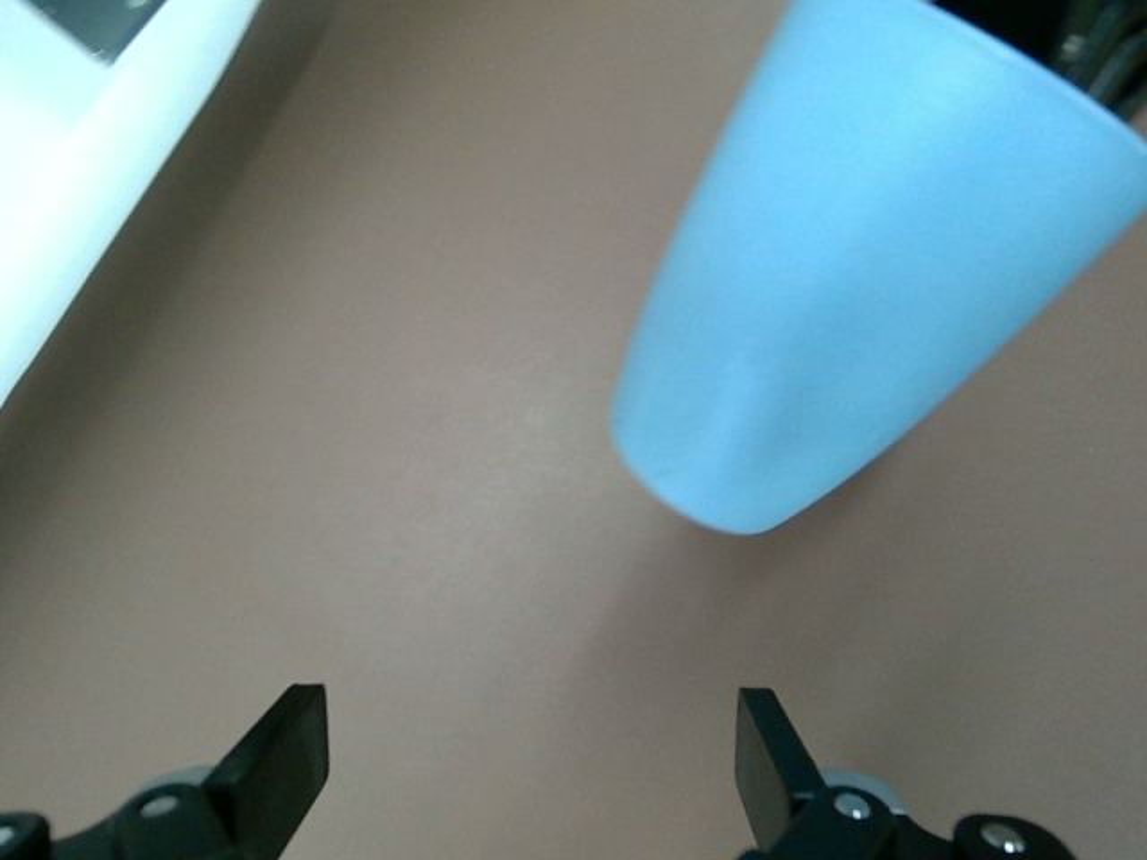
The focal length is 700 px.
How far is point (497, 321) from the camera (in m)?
0.467
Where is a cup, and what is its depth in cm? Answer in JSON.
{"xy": [843, 269], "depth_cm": 18.7}
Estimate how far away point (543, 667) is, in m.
0.453
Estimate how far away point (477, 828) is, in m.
0.451
